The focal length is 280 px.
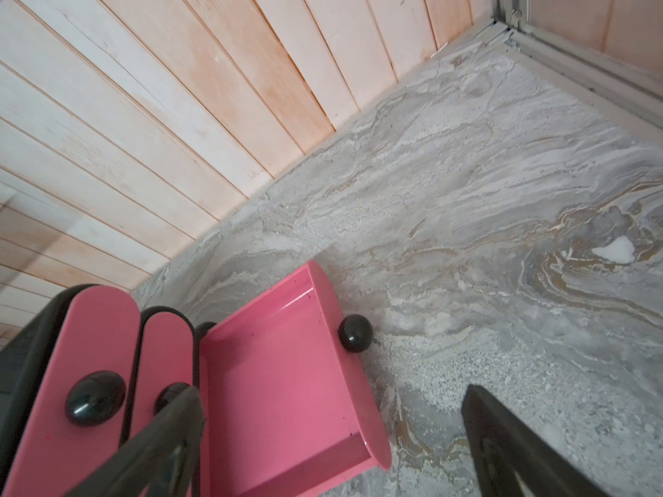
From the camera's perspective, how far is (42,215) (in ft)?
1.59

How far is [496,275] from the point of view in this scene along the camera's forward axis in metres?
0.23

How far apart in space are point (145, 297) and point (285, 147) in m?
0.40

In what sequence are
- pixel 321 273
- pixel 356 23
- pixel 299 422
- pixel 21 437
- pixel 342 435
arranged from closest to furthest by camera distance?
pixel 21 437 → pixel 342 435 → pixel 299 422 → pixel 321 273 → pixel 356 23

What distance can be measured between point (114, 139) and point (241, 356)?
36.4 centimetres

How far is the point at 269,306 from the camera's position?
31.8 cm

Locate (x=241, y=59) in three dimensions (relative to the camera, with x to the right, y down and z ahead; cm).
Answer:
(-12.3, -24.1, 37.7)

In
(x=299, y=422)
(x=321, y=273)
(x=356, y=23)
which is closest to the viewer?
(x=299, y=422)

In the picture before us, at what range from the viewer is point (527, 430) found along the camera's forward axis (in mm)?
67

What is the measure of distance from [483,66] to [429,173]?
153 millimetres

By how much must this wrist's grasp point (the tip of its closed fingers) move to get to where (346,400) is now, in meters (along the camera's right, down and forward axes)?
(0.011, 0.076, 0.152)

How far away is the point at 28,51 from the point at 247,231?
0.33m

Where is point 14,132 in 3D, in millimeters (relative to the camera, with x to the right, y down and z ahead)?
(-444, -152, 393)

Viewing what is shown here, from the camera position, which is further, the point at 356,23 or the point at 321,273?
the point at 356,23

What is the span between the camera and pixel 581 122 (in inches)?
9.67

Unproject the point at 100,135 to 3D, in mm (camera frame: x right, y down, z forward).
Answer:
(-345, -157, 417)

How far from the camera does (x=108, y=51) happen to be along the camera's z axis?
1.148ft

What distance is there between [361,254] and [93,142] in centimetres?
43.6

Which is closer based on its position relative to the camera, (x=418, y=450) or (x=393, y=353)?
(x=418, y=450)

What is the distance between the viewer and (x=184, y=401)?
0.09 metres

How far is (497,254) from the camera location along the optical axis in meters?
0.24

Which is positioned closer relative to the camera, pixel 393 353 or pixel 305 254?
pixel 393 353

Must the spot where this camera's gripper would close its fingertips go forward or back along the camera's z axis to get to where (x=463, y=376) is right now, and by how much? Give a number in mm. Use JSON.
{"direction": "forward", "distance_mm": 118}

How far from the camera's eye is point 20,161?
42.0 centimetres

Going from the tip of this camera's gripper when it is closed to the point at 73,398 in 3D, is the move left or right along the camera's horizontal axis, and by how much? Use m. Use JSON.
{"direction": "left", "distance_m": 0.167}

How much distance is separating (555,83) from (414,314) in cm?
27.6

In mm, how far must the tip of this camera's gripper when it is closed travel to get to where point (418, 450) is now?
160
